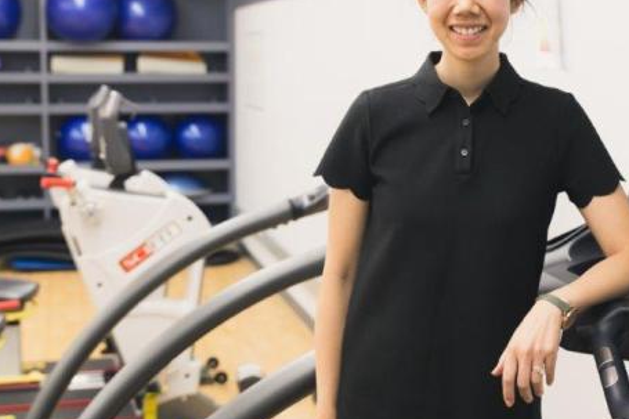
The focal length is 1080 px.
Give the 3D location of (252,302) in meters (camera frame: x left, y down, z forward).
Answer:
(0.15, 0.22, 2.63)

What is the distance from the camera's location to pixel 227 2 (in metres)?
8.37

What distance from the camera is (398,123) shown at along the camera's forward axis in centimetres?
154

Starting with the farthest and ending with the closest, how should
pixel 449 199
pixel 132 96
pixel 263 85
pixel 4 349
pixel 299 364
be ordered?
pixel 132 96 → pixel 263 85 → pixel 4 349 → pixel 299 364 → pixel 449 199

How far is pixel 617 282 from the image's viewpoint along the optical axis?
1467 mm

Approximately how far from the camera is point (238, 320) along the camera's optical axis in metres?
6.13

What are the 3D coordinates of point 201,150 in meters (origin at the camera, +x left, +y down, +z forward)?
(0.85, -0.45, 8.17)

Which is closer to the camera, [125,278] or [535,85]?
[535,85]

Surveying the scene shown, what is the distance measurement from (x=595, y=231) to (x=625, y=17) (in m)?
1.35

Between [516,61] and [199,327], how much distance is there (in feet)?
4.43

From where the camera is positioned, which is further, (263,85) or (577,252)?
(263,85)

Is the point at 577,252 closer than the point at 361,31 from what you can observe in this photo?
Yes

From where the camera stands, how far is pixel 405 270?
1542 mm

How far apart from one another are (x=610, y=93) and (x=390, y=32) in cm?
173

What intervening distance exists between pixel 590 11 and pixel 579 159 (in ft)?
4.81

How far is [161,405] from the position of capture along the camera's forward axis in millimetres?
4343

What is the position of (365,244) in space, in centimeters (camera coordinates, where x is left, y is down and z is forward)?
(-8, 5, 161)

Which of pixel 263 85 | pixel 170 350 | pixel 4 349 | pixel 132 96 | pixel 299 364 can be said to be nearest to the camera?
pixel 299 364

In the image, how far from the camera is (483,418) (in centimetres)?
155

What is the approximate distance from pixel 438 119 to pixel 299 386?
2.55ft

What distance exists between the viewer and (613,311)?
147 cm

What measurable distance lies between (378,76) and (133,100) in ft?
13.4

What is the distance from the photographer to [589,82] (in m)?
2.89
